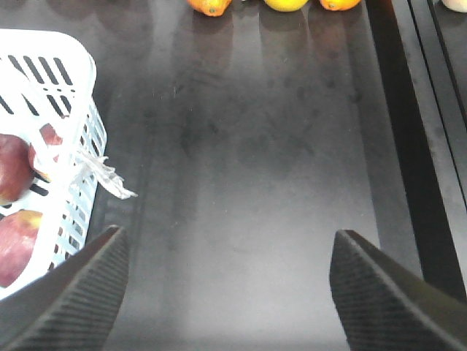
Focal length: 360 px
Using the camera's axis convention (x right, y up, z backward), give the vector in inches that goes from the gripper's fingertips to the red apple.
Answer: (-9.8, 0.6, -11.7)
